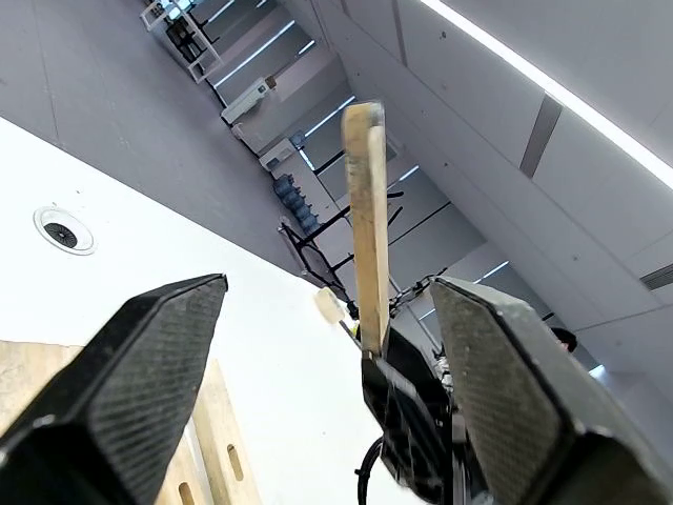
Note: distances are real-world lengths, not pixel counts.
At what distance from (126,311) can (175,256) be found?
0.43 meters

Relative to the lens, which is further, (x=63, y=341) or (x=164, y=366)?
(x=63, y=341)

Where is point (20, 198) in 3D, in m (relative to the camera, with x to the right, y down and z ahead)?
(-0.286, -0.064, 0.286)

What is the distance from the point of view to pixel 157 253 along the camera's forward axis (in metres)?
0.42

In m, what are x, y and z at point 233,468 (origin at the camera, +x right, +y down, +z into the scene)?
(-0.095, 0.187, 0.299)

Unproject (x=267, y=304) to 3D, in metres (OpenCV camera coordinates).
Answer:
(-0.139, 0.072, 0.641)

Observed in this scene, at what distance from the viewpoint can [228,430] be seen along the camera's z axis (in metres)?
0.31

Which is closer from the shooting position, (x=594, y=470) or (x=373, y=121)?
(x=594, y=470)

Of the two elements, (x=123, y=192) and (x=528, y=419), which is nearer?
(x=528, y=419)

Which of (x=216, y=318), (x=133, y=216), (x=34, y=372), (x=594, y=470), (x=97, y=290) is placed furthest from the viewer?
(x=133, y=216)

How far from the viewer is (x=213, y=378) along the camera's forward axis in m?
0.34

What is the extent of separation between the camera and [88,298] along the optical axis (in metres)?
0.29

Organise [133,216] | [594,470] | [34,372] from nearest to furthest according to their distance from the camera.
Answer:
[594,470], [34,372], [133,216]

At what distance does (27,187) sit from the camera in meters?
0.30

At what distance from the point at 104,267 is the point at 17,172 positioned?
11.6cm

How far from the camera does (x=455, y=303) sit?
0.273 ft

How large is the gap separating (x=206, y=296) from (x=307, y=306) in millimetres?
793

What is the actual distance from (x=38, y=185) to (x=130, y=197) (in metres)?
0.13

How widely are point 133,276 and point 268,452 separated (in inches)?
10.06

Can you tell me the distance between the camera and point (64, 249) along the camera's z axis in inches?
11.67

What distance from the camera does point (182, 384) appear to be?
7.4cm

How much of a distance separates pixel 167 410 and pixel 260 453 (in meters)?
0.35

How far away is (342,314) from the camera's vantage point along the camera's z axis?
991 mm
